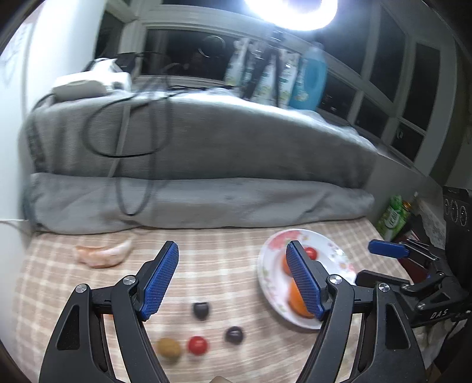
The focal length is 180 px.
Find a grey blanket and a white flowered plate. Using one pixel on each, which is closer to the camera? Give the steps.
Grey blanket: pixel (221, 201), depth ≈ 29.3 cm
White flowered plate: pixel (274, 282), depth ≈ 23.1 cm
Comparison: 23.1 < 29.3
Answer: white flowered plate
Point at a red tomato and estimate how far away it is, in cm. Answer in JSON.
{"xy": [197, 343], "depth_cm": 14.5}
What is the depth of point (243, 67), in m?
0.534
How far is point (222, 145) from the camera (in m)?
0.283
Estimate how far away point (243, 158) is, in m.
0.307
